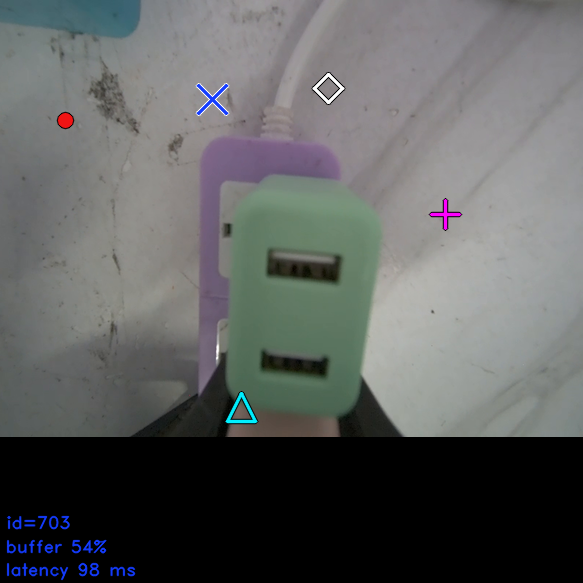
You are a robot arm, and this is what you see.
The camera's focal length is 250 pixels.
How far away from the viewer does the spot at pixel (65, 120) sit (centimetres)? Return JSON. {"estimate_cm": 10.9}
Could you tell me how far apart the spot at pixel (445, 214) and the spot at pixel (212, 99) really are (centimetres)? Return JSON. {"estimate_cm": 11.8}
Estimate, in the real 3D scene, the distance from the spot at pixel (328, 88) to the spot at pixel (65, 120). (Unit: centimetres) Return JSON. {"estimate_cm": 12.2}
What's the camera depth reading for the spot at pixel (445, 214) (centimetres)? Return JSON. {"estimate_cm": 11.8}
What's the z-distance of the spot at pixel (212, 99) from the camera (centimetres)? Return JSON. {"estimate_cm": 10.7}
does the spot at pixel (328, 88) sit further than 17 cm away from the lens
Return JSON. {"estimate": false}
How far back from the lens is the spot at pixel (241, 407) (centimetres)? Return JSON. {"estimate_cm": 6.1}
